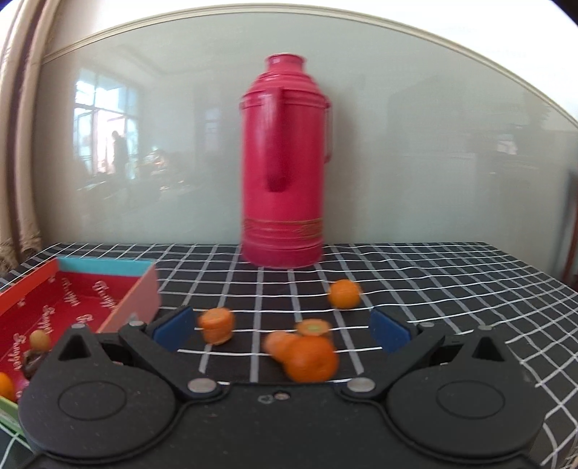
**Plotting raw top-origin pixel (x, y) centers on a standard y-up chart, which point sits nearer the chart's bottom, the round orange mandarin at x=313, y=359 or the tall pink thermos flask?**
the tall pink thermos flask

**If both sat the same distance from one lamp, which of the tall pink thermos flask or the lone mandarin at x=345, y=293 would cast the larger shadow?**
the tall pink thermos flask

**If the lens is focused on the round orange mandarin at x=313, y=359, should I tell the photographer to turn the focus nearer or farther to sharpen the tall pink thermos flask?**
farther

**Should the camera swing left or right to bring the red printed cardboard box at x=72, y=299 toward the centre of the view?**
left

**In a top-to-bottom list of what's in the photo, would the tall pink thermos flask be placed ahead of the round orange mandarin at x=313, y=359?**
yes

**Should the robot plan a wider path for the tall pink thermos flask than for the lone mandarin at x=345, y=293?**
yes

